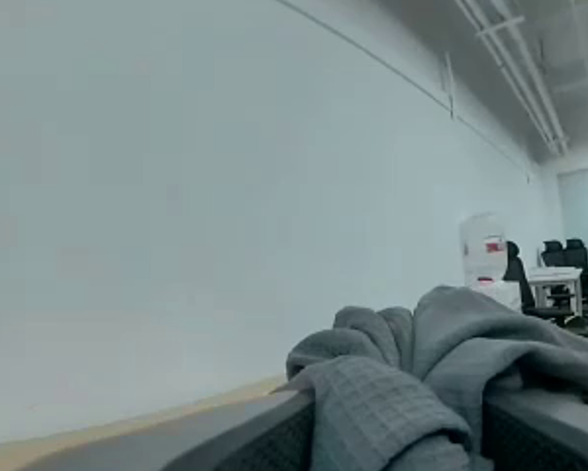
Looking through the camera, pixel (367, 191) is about 132cm away.
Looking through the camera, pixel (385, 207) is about 137cm away.
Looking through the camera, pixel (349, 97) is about 132cm away.
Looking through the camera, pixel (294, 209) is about 109cm away.
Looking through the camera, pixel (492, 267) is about 159cm away.
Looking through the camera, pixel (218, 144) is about 96cm away.
